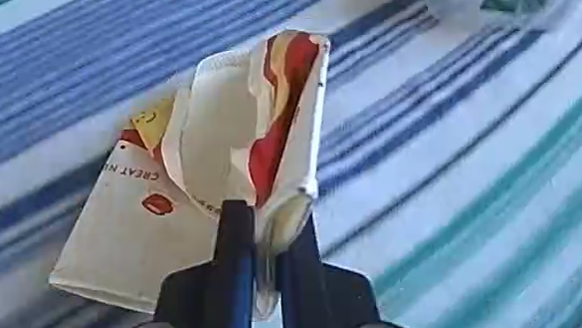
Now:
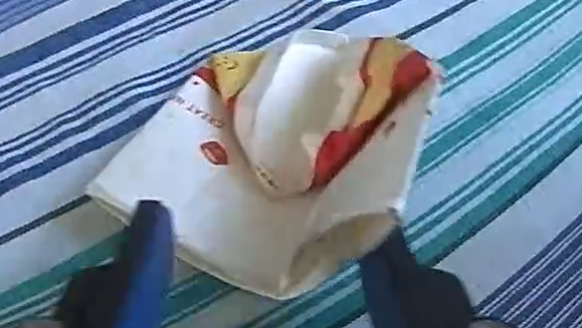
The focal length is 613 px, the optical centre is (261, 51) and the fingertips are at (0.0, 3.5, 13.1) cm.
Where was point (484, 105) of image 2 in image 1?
[477, 295]
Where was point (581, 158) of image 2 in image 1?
out of view
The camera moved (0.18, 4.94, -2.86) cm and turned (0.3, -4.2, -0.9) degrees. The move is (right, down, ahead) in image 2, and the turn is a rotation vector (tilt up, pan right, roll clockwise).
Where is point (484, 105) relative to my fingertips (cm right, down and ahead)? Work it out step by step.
In image 1: (477, 295)
Lens distortion: too large to triangulate
Depth ≈ 17.0 cm
Right of the camera ≈ 6.5 cm
Down from the camera ≈ 1.6 cm
Offset = (right, down, depth) - fingertips = (6.5, 1.6, 17.0) - (0.0, 3.5, 13.1) = (6.5, -1.9, 3.9) cm
Would the fingertips close on that exact spot? no
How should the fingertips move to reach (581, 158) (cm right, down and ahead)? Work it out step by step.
In image 1: out of view, so can't triangulate
Depth ≈ 15.5 cm
Right of the camera ≈ 9.1 cm
Down from the camera ≈ 3.0 cm
Offset = (right, down, depth) - fingertips = (9.1, 3.0, 15.5) - (0.0, 3.5, 13.1) = (9.1, -0.5, 2.4) cm
Would the fingertips close on that exact spot? no
